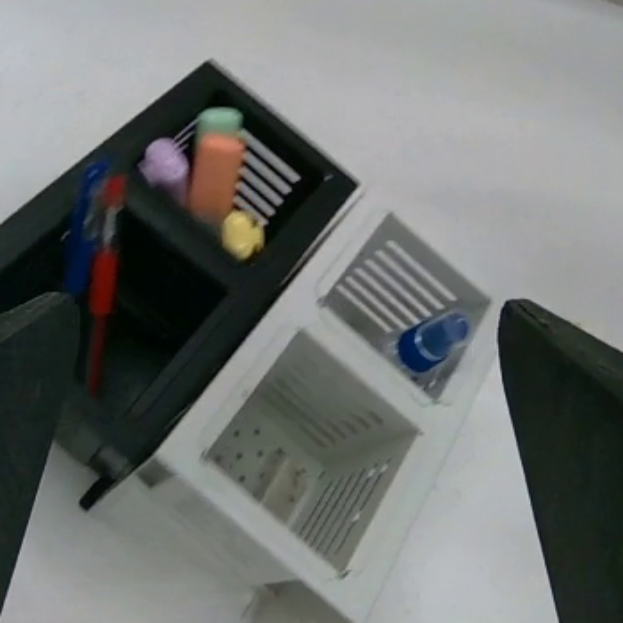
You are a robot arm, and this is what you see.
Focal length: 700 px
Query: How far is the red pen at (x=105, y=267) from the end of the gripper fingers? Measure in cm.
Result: about 18 centimeters
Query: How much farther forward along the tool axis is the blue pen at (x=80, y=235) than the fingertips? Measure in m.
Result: about 0.10 meters
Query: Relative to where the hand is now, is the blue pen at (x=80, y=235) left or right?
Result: left
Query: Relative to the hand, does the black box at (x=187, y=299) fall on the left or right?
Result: left
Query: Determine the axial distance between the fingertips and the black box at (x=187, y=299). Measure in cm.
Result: about 10 centimeters
